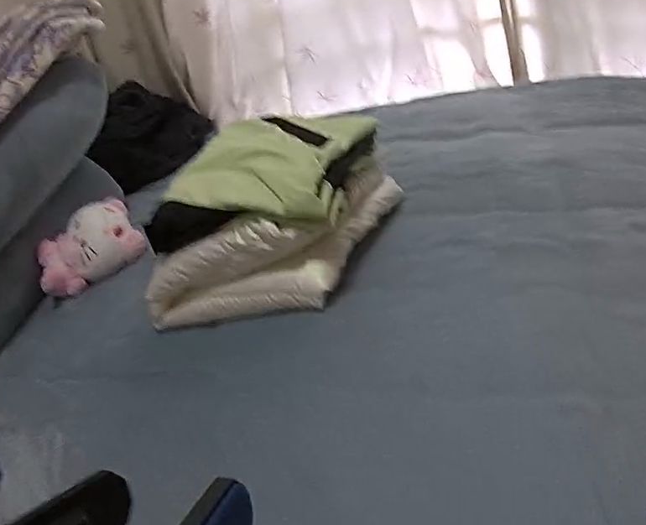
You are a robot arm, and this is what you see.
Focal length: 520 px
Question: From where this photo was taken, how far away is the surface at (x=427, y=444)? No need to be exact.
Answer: Around 39 centimeters.

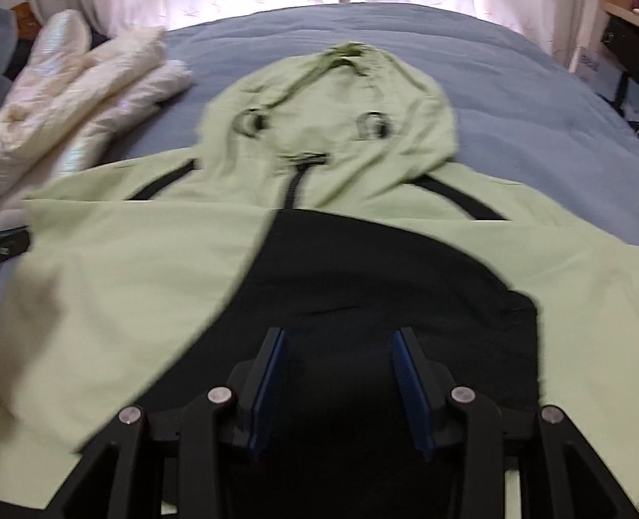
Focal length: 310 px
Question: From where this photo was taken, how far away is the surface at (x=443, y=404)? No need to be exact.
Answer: Around 7 centimeters.

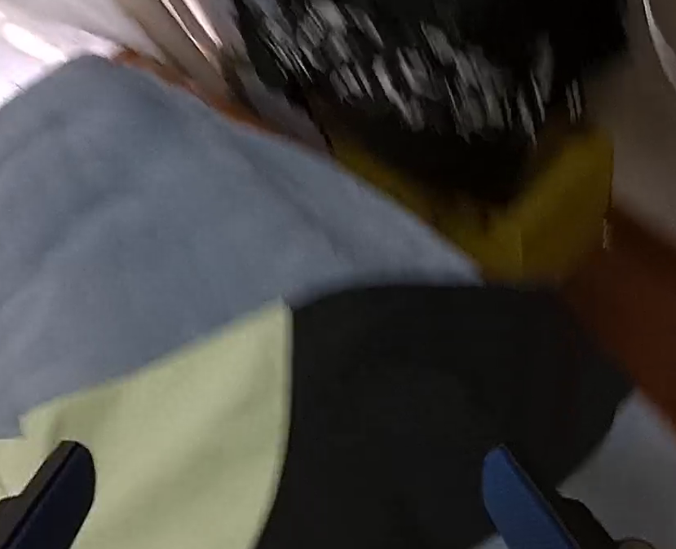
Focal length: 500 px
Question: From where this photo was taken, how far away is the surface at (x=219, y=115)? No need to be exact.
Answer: Around 56 centimeters.

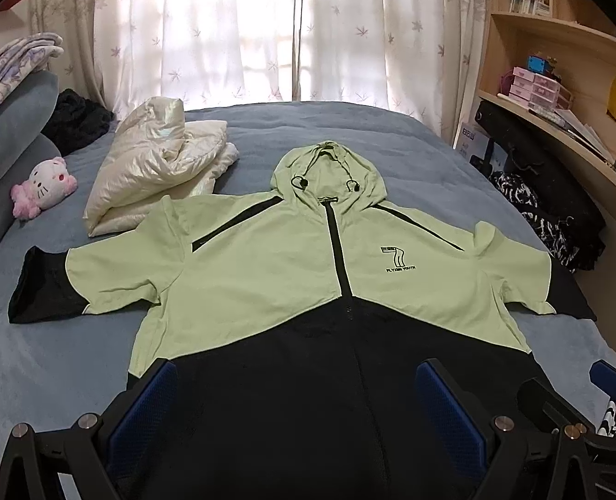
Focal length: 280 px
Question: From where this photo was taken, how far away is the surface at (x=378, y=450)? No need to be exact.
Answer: Around 22 centimeters.

